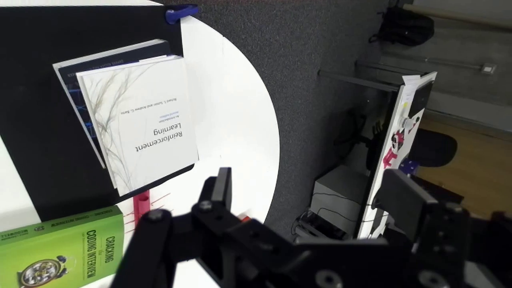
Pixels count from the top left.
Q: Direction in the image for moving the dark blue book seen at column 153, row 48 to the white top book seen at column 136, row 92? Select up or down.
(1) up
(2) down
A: 2
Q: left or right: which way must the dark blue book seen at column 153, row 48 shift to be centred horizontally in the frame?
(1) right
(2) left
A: 1
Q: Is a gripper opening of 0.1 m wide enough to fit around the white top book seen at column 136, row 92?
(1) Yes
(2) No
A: 2
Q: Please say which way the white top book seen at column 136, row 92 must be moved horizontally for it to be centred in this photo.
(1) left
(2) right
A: 2
